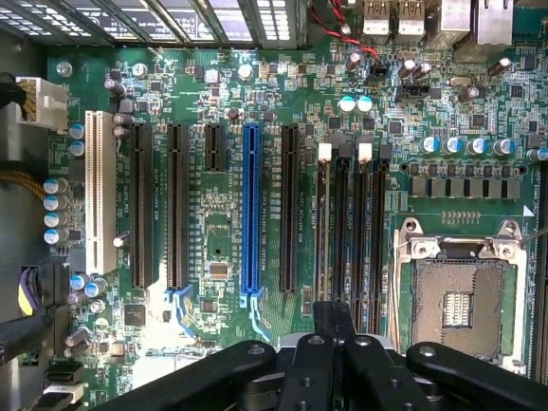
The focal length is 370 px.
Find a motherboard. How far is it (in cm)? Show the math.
Position in the image: (251, 185)
Edge pixels: (62, 224), (538, 190)
Size in pixels = sqrt((538 - 62)**2 + (224 - 190)**2) = 477 px
True size ~ 26.7 cm
Depth = focal length * true size / size in pixels = 370 * 26.7 / 477 = 20.7 cm
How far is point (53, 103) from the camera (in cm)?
19.1
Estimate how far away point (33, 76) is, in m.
0.201
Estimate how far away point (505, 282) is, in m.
0.209
